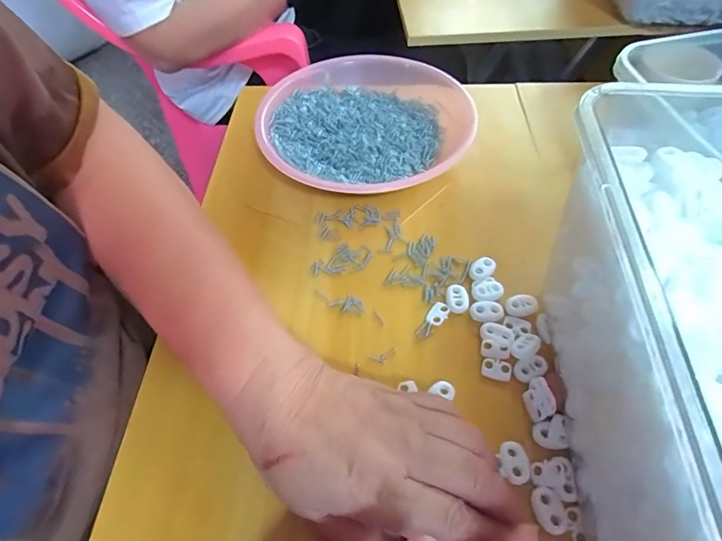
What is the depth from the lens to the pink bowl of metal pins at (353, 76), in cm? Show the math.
Opposite edges: (254, 124), (477, 124)
Actual size parallel to the image plane ≈ 20.7 cm
Apparent size = 477 − 254 = 223 px
Focal length ≈ 440 px
Depth = focal length × actual size / apparent size = 440 × 20.7 / 223 = 40.8 cm
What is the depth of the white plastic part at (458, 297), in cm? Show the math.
Opposite edges: (457, 284), (457, 314)
Actual size parallel to the image plane ≈ 2.1 cm
Apparent size = 314 − 284 = 30 px
Depth = focal length × actual size / apparent size = 440 × 2.1 / 30 = 30.8 cm
